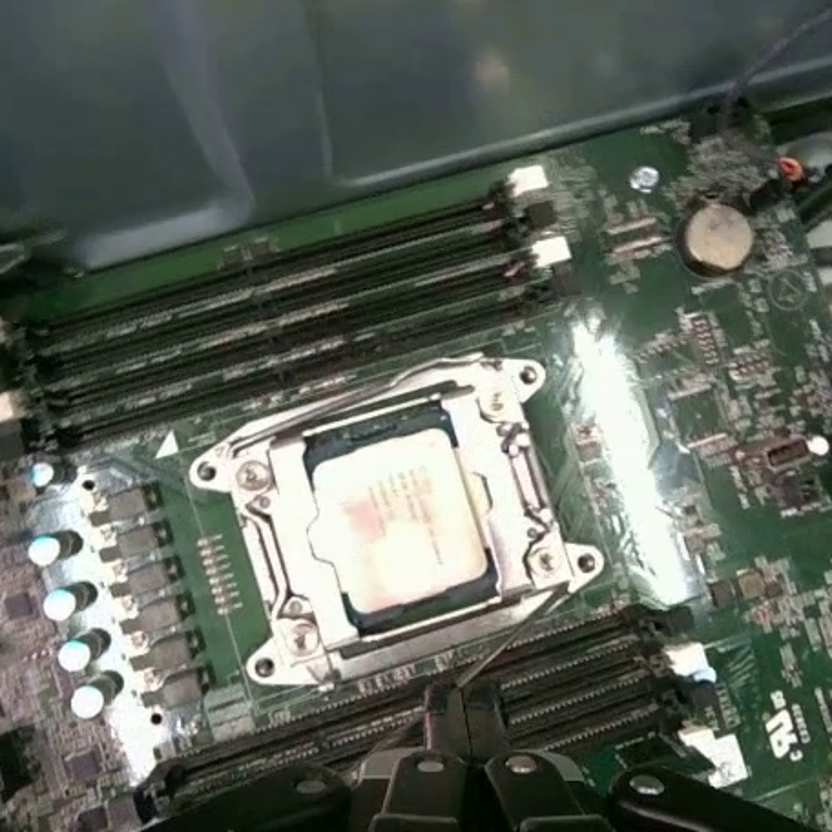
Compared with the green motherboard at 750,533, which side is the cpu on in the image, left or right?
left

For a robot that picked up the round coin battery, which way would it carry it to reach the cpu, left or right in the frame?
left

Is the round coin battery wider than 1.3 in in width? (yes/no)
no

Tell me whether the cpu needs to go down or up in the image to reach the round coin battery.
up

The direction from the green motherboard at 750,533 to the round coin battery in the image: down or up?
up

